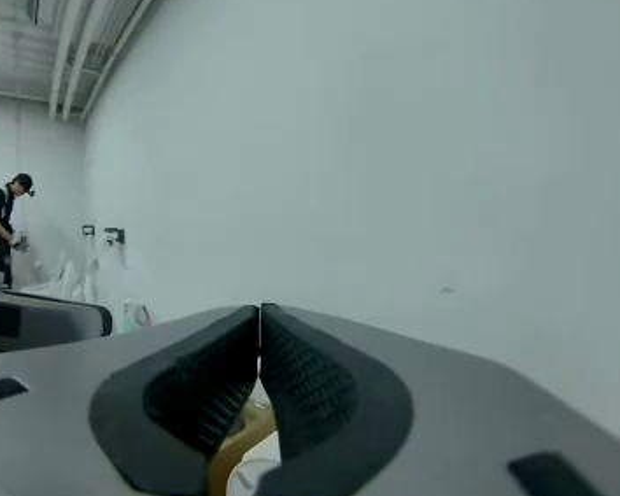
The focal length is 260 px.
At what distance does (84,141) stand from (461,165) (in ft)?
13.558

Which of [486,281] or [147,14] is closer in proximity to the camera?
[486,281]

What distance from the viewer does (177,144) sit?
92.8 cm

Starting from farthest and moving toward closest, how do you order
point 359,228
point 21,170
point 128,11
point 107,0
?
point 21,170 → point 128,11 → point 107,0 → point 359,228

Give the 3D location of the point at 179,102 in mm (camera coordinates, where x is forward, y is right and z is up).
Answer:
(897, -537, 590)

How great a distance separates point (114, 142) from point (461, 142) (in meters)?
2.165

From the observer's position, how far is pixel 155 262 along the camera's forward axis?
1.154 m

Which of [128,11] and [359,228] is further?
[128,11]

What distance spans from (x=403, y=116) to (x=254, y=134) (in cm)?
39.7

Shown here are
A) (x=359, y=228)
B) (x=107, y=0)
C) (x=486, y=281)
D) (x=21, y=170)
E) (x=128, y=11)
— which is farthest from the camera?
(x=21, y=170)

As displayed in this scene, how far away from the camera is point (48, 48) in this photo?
55.26 inches

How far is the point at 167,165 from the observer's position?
3.261 ft

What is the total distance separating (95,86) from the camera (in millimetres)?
1836

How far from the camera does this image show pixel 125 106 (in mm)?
1387

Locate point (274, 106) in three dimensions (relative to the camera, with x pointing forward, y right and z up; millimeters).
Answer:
(601, -83, 356)

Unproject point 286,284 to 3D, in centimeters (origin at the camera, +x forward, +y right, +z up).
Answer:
(65.5, -5.5, -8.9)

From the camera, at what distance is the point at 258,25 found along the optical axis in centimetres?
58.6

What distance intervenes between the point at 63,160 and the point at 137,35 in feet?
7.881

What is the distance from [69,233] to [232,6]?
341.5 cm

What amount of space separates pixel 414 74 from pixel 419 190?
207 millimetres

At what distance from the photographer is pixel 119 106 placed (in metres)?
1.476

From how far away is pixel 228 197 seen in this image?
2.479ft

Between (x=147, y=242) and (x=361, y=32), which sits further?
(x=147, y=242)
